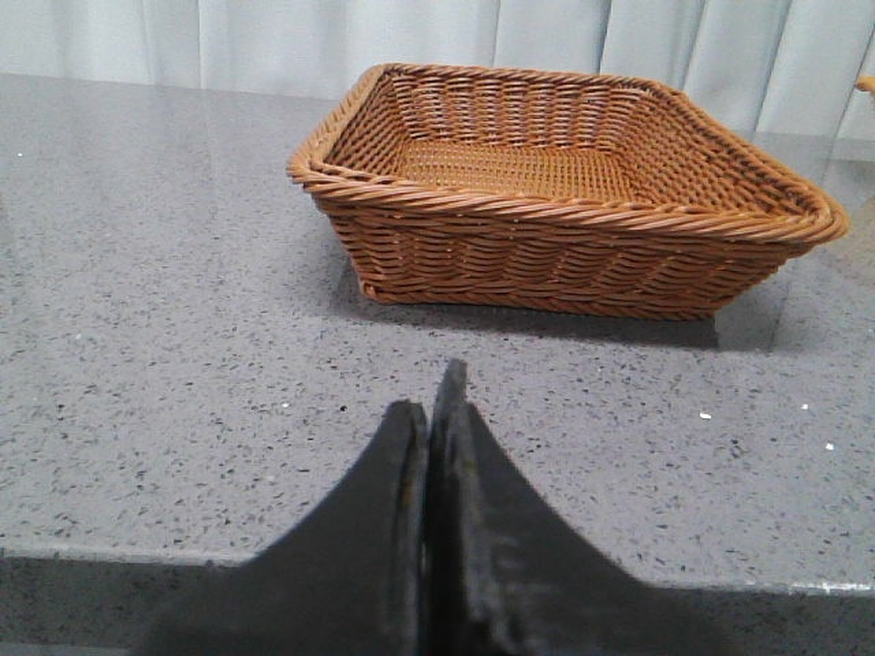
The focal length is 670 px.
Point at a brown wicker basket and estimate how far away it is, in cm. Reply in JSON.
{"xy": [561, 233], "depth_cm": 27.2}
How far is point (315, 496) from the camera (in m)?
0.21
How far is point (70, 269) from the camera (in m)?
0.33
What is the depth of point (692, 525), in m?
0.21
